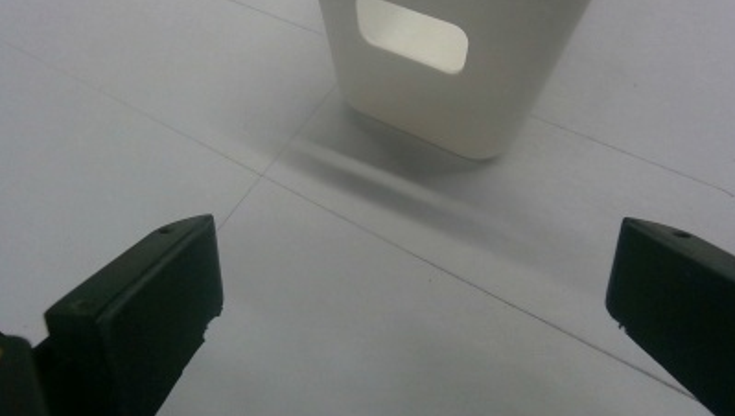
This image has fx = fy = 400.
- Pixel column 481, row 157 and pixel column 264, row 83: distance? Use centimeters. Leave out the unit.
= 12.1
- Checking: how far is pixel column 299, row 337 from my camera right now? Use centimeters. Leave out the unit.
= 15.6
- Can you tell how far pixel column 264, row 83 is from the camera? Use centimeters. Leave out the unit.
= 21.6
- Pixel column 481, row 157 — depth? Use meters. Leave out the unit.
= 0.177
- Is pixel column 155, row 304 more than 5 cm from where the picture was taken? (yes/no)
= Yes
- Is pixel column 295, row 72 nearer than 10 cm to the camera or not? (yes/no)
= No
